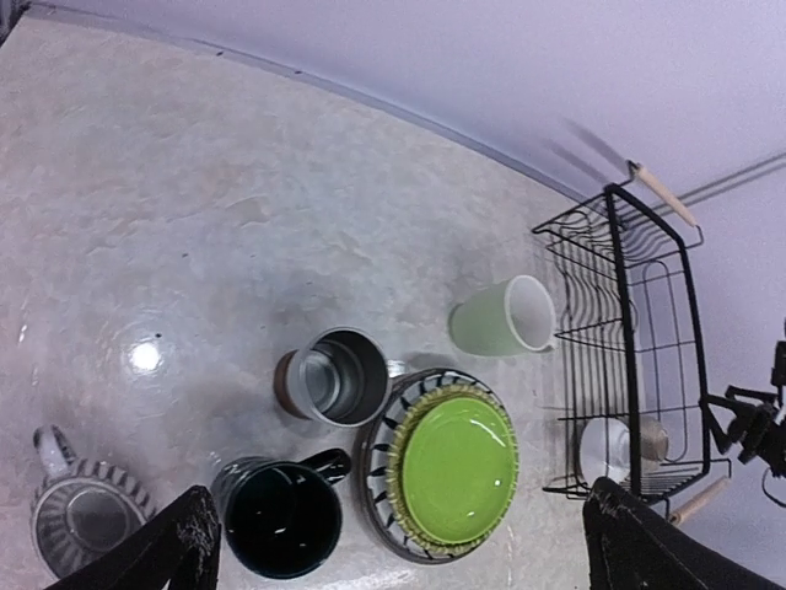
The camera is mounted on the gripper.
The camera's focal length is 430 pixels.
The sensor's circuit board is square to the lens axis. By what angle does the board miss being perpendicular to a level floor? 53°
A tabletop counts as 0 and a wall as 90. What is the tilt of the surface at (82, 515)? 6°
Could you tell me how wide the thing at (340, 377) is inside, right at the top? 7.0 cm
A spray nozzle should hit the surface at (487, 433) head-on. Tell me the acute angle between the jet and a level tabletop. 78°
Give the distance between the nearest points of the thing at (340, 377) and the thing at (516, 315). 13.7 cm
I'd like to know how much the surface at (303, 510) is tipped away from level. 58°
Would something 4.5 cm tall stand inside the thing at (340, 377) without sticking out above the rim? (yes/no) yes
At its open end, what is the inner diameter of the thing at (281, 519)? 8.0 cm
